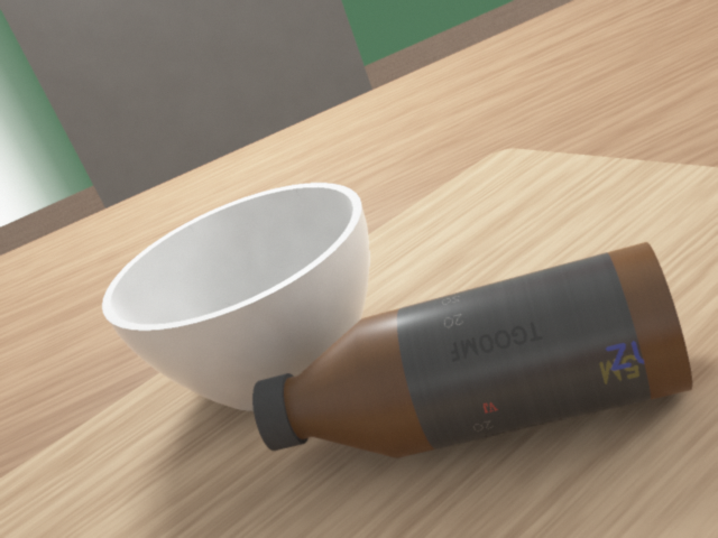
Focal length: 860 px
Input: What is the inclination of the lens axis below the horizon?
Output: roughly 25°
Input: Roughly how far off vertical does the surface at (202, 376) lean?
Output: roughly 22°
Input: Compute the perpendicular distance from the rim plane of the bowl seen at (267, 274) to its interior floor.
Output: roughly 69 millimetres
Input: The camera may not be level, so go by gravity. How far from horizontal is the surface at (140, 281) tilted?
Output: roughly 82°
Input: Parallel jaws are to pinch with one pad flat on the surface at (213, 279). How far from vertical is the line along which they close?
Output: roughly 67°
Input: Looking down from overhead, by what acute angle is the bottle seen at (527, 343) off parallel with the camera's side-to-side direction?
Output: roughly 4°
